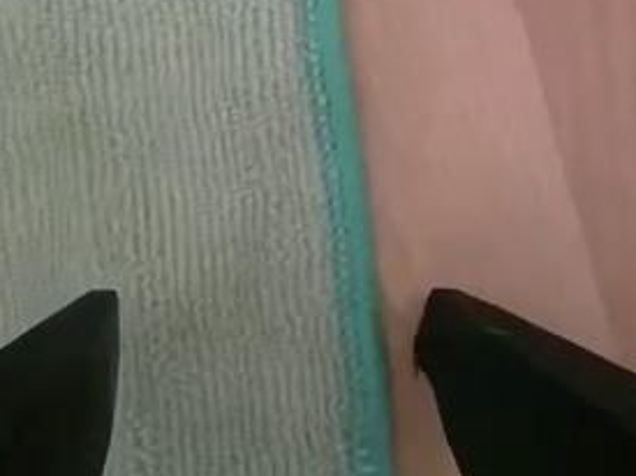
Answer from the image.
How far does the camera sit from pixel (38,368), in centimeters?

7.6 centimeters

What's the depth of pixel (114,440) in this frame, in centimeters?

11.2 centimeters

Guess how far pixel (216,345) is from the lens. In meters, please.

0.112 meters

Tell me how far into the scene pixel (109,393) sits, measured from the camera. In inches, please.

4.1 inches

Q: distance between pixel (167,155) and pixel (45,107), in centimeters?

2.2 centimeters

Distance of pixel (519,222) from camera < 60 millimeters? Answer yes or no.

no

